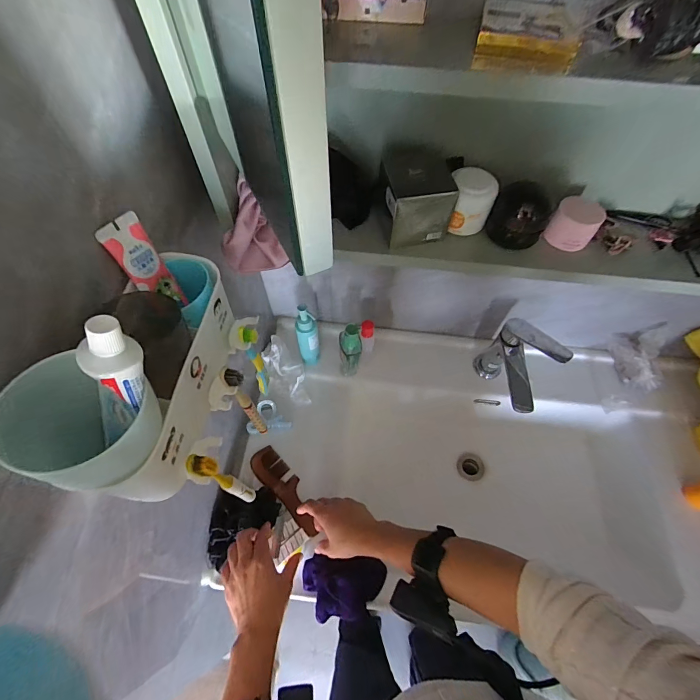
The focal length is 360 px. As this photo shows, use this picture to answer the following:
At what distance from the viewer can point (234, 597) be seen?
44.8 centimetres

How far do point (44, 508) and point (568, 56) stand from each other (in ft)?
1.673

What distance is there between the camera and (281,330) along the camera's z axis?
0.770 meters

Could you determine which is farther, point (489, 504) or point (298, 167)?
point (489, 504)

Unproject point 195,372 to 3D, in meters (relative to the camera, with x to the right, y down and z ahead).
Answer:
(-0.128, 0.018, 0.295)

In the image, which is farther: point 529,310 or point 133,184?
point 529,310

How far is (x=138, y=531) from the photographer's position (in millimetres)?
367

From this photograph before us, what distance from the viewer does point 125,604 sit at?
36.0 cm

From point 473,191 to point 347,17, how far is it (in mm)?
198

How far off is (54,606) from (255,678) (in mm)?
227

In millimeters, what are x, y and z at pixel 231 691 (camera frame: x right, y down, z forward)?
(-123, 352, 368)

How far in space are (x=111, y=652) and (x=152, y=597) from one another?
6.9cm

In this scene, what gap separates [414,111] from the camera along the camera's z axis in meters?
0.422

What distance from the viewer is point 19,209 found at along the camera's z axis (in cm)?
21.5

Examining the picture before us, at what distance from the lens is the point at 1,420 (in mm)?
206

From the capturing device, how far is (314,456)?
2.092ft

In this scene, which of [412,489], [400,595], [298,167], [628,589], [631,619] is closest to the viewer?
[298,167]

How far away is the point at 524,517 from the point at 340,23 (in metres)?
0.788

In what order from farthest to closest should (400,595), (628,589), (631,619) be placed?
(628,589) > (400,595) > (631,619)

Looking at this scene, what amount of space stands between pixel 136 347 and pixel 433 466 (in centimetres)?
70.4

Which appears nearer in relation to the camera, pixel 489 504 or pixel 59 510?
pixel 59 510

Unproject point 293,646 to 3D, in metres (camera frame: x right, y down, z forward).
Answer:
(-0.164, 0.868, 1.044)

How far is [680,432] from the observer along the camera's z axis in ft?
2.113
